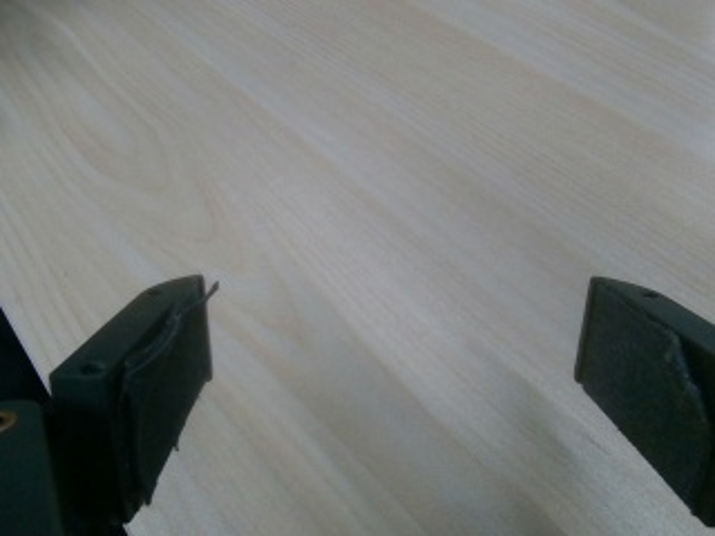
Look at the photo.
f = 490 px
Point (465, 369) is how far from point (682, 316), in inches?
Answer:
2.3 inches.
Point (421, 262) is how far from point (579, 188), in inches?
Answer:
2.2 inches.
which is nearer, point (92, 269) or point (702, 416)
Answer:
Point (702, 416).
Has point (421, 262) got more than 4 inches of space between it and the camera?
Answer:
Yes.
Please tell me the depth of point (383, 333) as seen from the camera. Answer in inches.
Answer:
5.3 inches.
